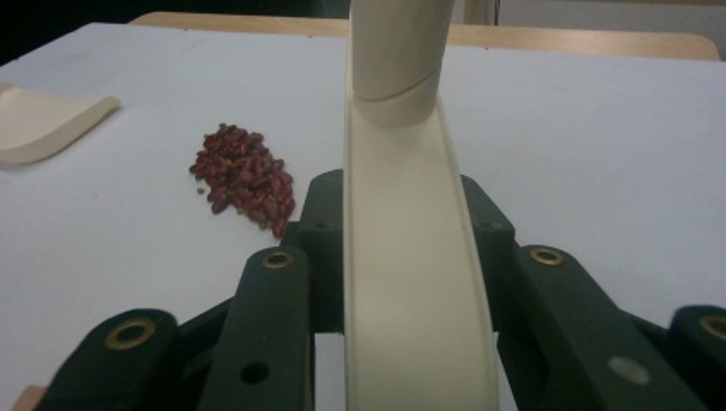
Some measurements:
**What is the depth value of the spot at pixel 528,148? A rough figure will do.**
Somewhere near 256 millimetres.

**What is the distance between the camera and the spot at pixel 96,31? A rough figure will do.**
Depth: 548 millimetres.

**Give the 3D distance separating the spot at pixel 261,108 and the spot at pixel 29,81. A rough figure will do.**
Around 333 millimetres, point to point.

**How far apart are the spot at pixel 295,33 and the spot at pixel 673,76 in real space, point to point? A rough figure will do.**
Looks like 410 millimetres.

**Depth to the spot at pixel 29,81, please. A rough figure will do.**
The spot at pixel 29,81 sits about 446 millimetres away.

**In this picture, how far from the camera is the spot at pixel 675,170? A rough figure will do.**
Roughly 225 millimetres from the viewpoint.

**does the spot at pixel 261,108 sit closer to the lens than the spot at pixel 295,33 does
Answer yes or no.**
Yes

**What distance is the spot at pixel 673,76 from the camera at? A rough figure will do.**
Roughly 294 millimetres.

